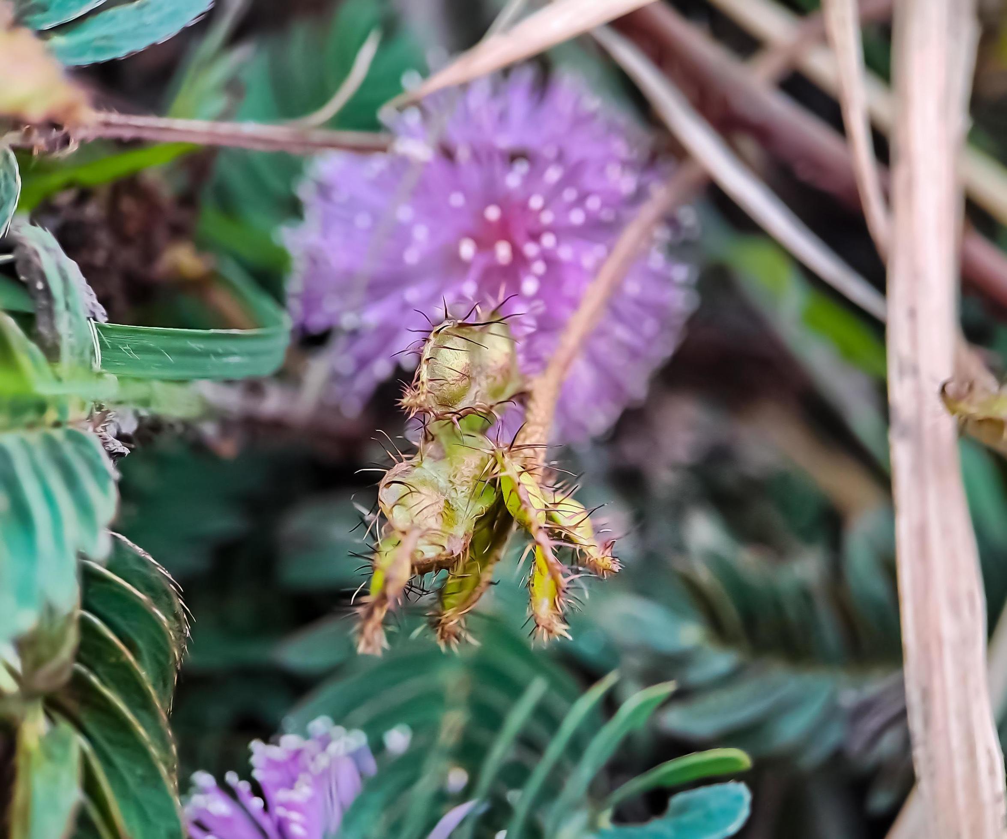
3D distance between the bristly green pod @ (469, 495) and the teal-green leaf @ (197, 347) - 1.7 cm
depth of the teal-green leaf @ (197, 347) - 6.2 cm
